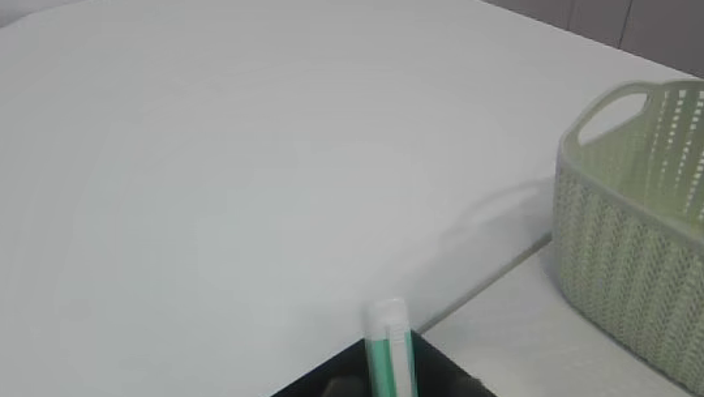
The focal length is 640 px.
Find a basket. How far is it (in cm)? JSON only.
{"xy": [644, 192], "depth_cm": 41.8}
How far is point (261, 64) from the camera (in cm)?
59.6
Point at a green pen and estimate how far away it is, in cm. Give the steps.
Location: (389, 349)
Edge pixels: (371, 374), (414, 369)
Apparent span = sqrt((414 - 371)^2 + (374 - 369)^2) = 43 px
True span: about 1.4 cm
Depth = focal length * true span / apparent span = 640 * 1.4 / 43 = 20.8 cm
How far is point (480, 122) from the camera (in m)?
0.53
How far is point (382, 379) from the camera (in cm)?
20.5
